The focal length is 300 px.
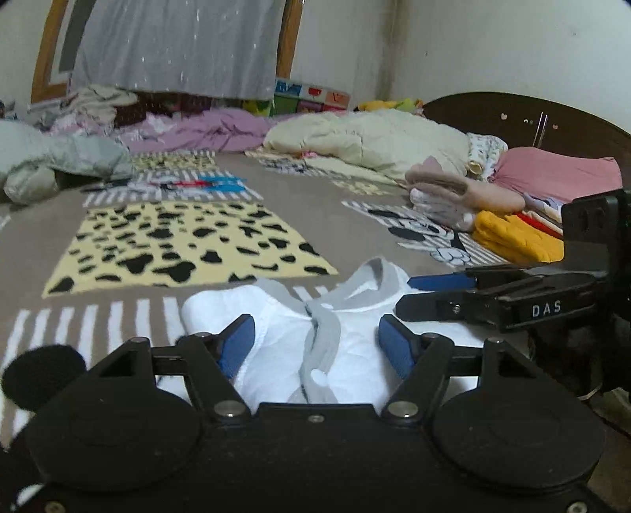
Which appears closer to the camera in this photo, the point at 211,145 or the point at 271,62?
the point at 211,145

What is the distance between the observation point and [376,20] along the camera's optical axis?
61.87 inches

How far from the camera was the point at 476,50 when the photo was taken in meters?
1.170

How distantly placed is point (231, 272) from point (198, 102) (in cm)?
147.9

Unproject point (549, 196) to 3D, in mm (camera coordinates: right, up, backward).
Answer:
(809, 200, -776)

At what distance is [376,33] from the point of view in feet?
5.333

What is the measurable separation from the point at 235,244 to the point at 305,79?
1.638 metres

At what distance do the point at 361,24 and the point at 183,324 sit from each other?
7.071ft

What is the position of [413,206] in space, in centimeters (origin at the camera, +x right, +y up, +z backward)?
(23.1, 11.4, -67.6)

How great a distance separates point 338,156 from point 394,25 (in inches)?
60.83

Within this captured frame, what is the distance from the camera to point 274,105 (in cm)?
155.4

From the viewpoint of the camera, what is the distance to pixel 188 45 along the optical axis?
1.132 meters

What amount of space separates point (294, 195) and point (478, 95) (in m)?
1.296

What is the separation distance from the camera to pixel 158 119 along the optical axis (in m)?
1.024

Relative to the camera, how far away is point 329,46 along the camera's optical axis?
60.83 inches

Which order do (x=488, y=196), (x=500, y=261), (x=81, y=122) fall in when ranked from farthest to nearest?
(x=81, y=122) → (x=488, y=196) → (x=500, y=261)

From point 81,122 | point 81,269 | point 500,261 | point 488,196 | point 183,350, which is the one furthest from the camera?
point 81,122

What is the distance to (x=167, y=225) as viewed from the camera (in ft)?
1.174

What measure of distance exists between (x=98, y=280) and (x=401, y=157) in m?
0.911

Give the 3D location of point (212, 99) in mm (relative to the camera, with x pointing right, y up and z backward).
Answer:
(-578, 850, -1379)

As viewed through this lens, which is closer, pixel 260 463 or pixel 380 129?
pixel 260 463

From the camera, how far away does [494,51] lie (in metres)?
1.075

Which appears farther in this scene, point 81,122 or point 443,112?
point 443,112
